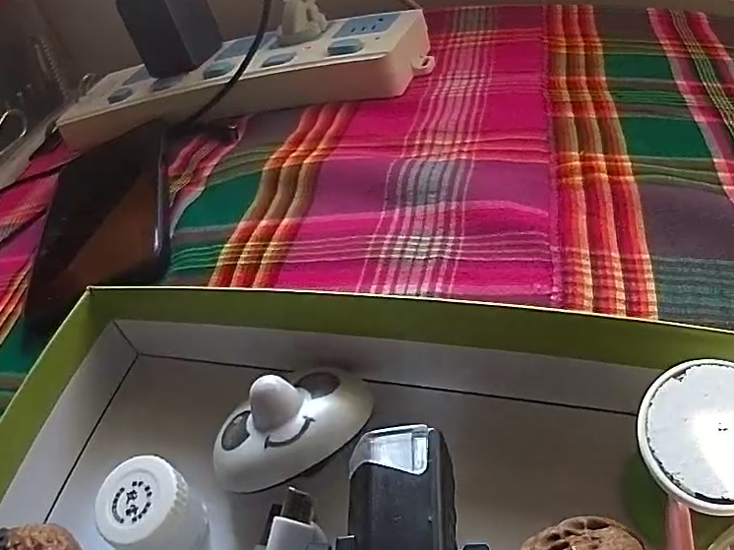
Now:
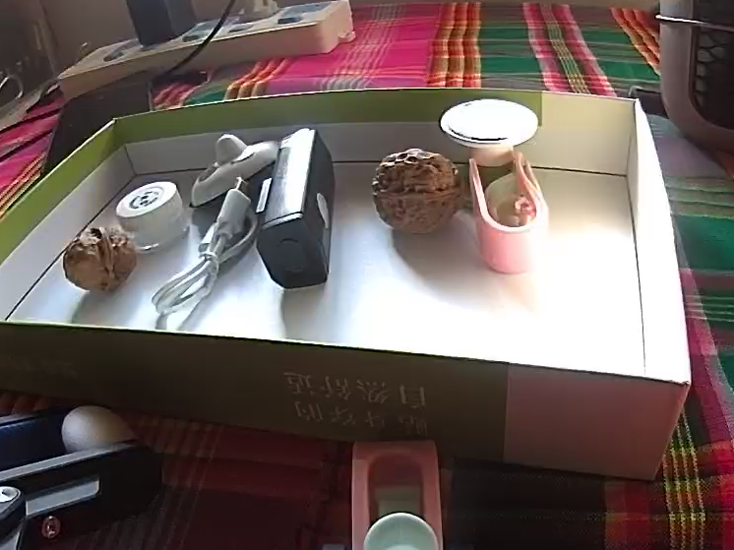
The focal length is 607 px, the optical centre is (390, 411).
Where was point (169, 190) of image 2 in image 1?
[170, 486]
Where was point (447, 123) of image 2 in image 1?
[648, 439]
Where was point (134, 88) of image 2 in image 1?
[145, 142]
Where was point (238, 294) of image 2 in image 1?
out of view
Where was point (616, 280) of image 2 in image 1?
out of view
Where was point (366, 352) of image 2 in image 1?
out of view
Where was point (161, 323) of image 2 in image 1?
out of view
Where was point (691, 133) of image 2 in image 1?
out of view
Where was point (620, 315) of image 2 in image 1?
out of view
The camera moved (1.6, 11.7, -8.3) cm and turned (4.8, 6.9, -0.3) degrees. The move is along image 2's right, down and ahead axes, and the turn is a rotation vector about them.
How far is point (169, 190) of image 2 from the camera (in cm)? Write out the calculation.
Match in image 1: (170, 486)
Lens distortion: too large to triangulate
Estimated depth ≈ 22.1 cm
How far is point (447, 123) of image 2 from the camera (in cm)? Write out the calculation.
Match in image 1: (648, 439)
Lens distortion: too large to triangulate
Estimated depth ≈ 19.8 cm
